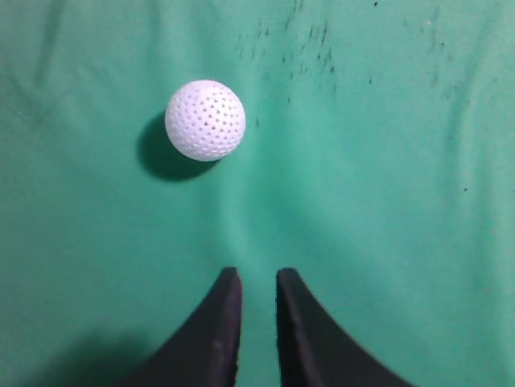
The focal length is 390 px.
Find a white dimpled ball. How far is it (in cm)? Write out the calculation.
Position in the image: (204, 120)
Edges: (165, 120), (245, 120)
Size in the image = 245 − 165 = 80 px
Actual size ≈ 3.8 cm
Distance from the camera = focal length × actual size / size in the image = 390 × 3.8 / 80 = 18.5 cm
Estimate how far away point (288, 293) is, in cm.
9.7
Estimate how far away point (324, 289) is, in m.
0.220
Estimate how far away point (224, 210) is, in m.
0.220
